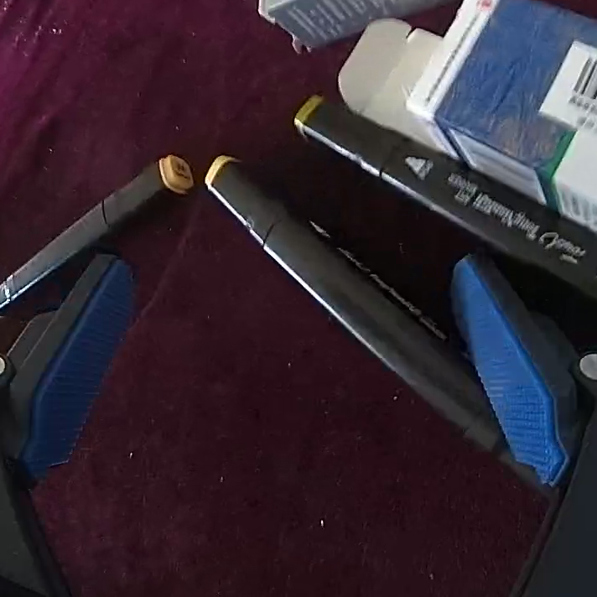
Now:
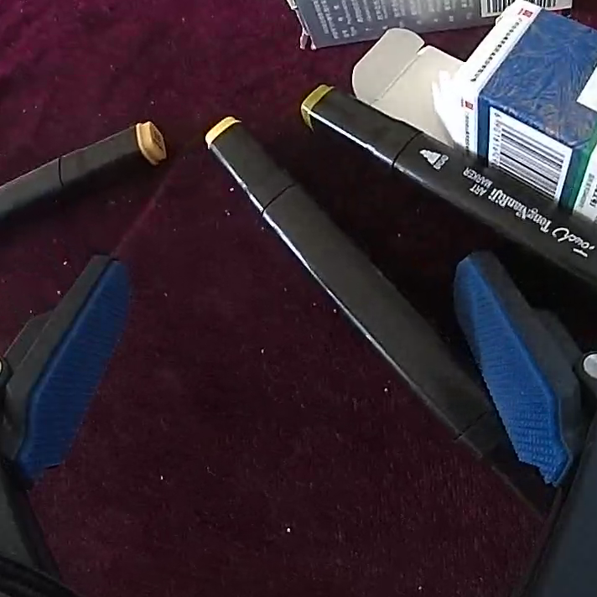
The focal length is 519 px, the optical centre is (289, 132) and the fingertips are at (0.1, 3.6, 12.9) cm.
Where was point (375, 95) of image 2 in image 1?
[364, 98]
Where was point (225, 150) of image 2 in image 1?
[222, 190]
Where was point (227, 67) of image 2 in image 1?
[236, 78]
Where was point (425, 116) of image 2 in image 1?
[413, 116]
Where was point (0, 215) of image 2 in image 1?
[67, 259]
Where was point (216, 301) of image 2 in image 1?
[248, 318]
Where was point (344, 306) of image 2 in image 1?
[343, 320]
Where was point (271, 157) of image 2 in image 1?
[263, 191]
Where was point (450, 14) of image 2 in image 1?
out of view
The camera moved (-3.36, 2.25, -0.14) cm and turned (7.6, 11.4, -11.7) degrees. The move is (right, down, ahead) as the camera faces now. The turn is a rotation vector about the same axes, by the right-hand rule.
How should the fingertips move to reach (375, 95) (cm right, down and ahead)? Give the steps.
In image 1: (364, 98)
Lens distortion: small
Without the rotation = (364, 98) rotated by (-7.6, -11.4, 11.7) degrees = (259, 172)
Disparity in x = 259 − 375 = -116 px
Pixels from centre = 259 − 289 = -30 px
Depth = (focal length × move right − pixels from centre × move ahead) / disparity = (519 × (-3.36) − (-30) × (-0.14)) / (-116) = (-1743.84 − 4.2) / (-116) = -1748.04 / (-116) = 15.1 cm
Right of the camera = (x − centre x) × depth / focal length = (375 − 289) × 15.1 / 519 = 2.5 cm
Down from the camera = (y − centre y) × depth / focal length = (95 − 132) × 15.1 / 519 = -1.1 cm
Offset = (right, down, depth) − fingertips = (2.5, -1.1, 15.1) − (0.1, 3.6, 12.9) = (2.4, -4.7, 2.2) cm
Between the fingers? no
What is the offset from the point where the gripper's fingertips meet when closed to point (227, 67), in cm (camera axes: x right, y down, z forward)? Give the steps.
In image 1: (236, 78)
Lens distortion: small
Without the rotation = (236, 78) rotated by (-7.6, -11.4, 11.7) degrees = (135, 125)
Disparity in x = 135 − 227 = -92 px
Pixels from centre = 135 − 289 = -154 px
Depth = (focal length × move right − pixels from centre × move ahead) / disparity = (519 × (-3.36) − (-154) × (-0.14)) / (-92) = (-1743.84 − 21.56) / (-92) = -1765.4 / (-92) = 19.2 cm
Right of the camera = (x − centre x) × depth / focal length = (227 − 289) × 19.2 / 519 = -2.3 cm
Down from the camera = (y − centre y) × depth / focal length = (67 − 132) × 19.2 / 519 = -2.4 cm
Offset = (right, down, depth) − fingertips = (-2.3, -2.4, 19.2) − (0.1, 3.6, 12.9) = (-2.4, -6.0, 6.3) cm
Between the fingers? no
